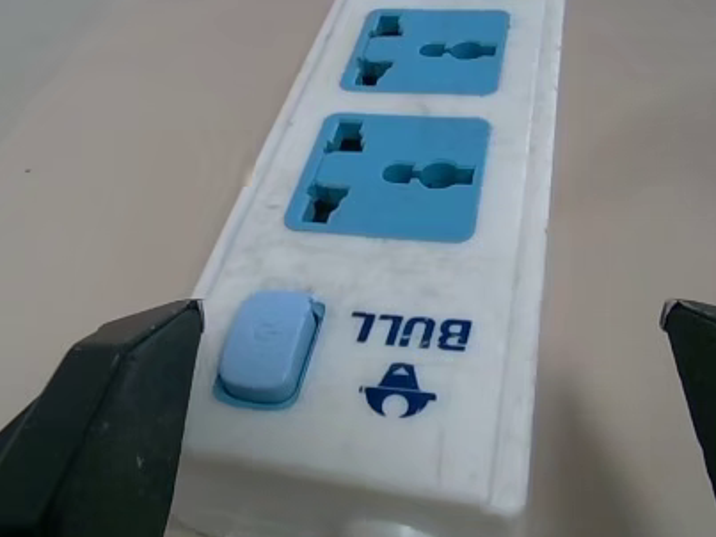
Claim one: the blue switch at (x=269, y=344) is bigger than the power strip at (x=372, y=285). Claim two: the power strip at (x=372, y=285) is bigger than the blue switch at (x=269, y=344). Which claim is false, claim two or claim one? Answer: claim one
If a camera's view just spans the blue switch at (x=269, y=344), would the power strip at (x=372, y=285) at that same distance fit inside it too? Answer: no
